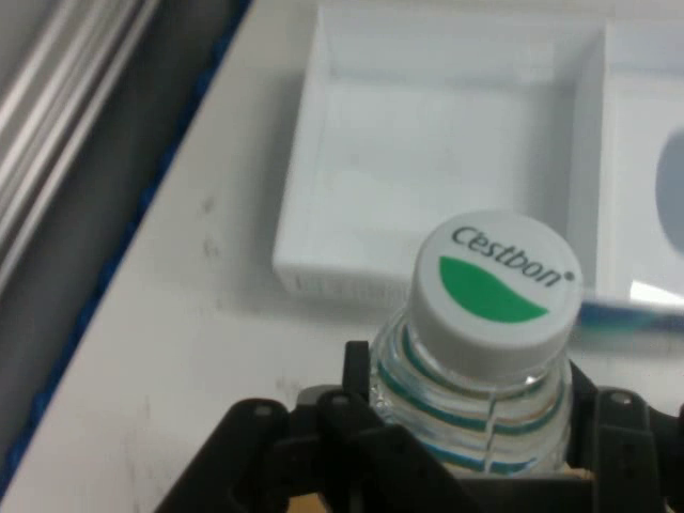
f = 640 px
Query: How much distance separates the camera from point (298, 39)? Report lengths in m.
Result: 0.534 m
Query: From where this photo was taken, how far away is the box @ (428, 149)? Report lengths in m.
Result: 0.494 m
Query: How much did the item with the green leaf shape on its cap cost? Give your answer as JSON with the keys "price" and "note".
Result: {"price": null, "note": "The price can't be told from the photo."}
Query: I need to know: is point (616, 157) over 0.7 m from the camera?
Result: no
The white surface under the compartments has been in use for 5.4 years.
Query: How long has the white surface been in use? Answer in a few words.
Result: 5.4 years
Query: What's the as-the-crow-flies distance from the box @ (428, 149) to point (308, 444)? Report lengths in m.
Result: 0.393 m
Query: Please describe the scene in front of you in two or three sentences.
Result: A clear plastic bottle with a white Cestbon cap is held in my black gripper above a whitish surface. Behind it are open white box-like compartments, with a grey round shape partly visible in the right one. Along the left there is a blue edge, a dark gap and a silvery metal rail.
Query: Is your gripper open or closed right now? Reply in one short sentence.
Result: My gripper is closed around a clear bottle.
